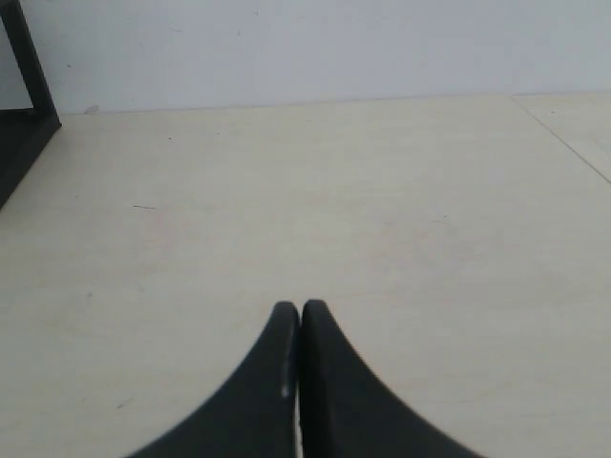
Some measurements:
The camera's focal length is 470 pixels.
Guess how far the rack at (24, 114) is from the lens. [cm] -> I'd estimate 60.2 cm.
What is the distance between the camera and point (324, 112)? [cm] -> 63.9 cm from the camera.
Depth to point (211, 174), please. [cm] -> Around 51.2 cm.
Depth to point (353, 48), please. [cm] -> About 62.1 cm.
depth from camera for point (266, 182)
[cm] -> 49.6 cm from the camera.
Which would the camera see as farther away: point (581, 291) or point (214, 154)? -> Point (214, 154) is further away.
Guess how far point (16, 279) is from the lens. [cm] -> The depth is 38.5 cm.
